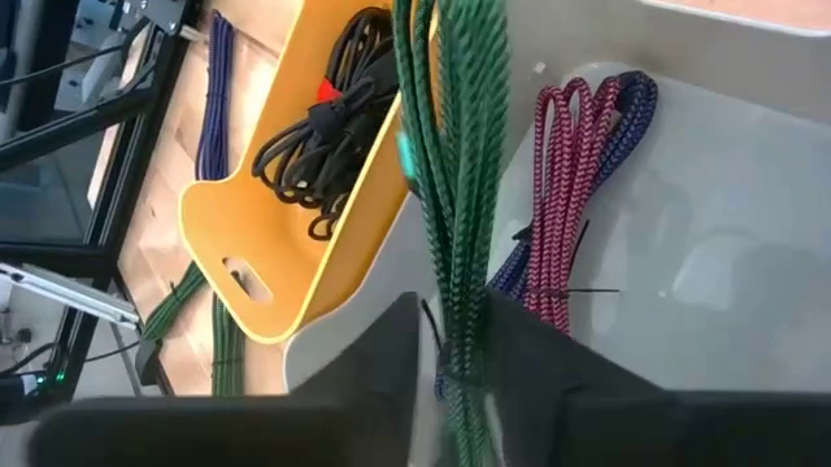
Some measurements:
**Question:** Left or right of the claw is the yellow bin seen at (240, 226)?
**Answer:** Left

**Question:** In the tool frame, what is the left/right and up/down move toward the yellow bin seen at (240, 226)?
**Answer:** 12.0 cm to the left, 3.3 cm down

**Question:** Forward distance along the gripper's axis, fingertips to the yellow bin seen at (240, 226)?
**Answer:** 15.8 cm

